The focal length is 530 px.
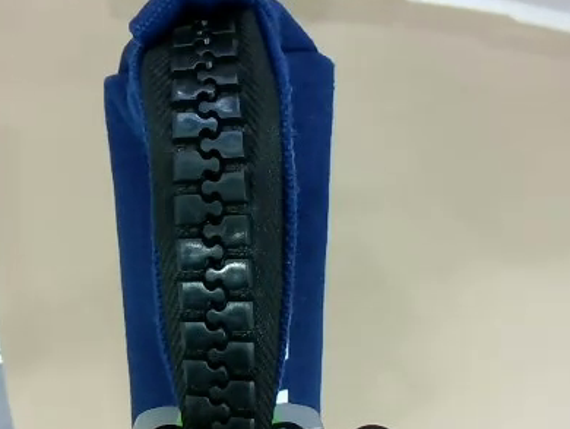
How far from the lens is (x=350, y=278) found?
0.426 meters

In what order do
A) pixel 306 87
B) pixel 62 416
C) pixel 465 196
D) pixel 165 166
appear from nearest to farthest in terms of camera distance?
pixel 165 166
pixel 306 87
pixel 465 196
pixel 62 416

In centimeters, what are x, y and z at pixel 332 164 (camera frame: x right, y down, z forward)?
(3.7, -3.8, 40.5)

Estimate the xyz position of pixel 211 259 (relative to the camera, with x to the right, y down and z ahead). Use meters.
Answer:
(-0.013, 0.008, 0.095)

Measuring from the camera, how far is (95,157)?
0.395 m

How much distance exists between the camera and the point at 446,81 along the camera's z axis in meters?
0.394

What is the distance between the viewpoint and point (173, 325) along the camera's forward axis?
0.319ft

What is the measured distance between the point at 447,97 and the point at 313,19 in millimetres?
119

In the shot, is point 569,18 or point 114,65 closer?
point 569,18

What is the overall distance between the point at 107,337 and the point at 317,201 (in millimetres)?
336

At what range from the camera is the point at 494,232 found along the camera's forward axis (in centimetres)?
42.2

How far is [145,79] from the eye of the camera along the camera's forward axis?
101 mm

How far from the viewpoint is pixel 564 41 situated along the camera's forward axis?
1.276ft

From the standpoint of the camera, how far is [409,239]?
1.380 feet

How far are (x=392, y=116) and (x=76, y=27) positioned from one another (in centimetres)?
25.3

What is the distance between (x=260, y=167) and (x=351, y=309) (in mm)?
350

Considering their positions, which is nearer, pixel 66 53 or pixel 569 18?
pixel 569 18

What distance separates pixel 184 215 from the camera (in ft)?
0.311

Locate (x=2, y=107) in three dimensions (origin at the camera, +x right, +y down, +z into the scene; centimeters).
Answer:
(-22.6, -8.9, 38.2)

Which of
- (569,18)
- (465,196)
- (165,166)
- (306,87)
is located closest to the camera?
(165,166)

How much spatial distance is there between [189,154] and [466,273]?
380 mm

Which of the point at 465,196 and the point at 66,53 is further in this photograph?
the point at 465,196

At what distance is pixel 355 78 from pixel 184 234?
32.2 centimetres
